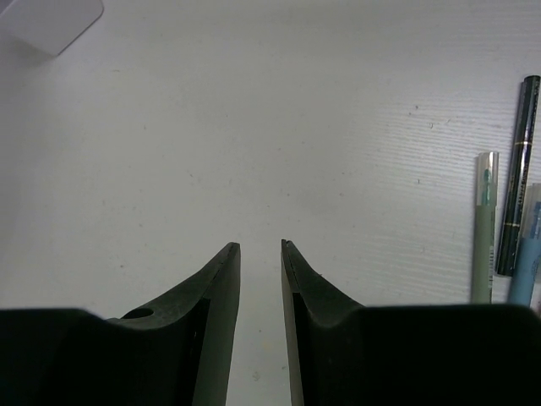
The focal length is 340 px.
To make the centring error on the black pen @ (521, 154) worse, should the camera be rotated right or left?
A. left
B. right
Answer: A. left
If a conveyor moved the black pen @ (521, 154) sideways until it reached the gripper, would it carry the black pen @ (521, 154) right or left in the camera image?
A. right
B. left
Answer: B. left
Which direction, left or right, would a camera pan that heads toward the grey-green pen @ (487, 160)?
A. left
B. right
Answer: B. right
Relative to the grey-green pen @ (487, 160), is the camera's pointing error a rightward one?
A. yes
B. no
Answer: B. no
